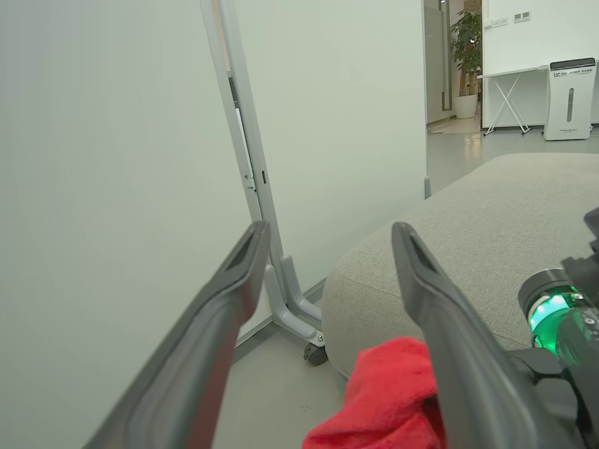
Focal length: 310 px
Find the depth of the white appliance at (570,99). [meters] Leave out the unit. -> 2.358
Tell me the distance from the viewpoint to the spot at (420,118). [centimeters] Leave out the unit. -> 131.3
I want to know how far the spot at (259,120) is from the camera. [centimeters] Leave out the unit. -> 79.2
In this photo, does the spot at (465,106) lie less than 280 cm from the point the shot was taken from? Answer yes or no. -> no
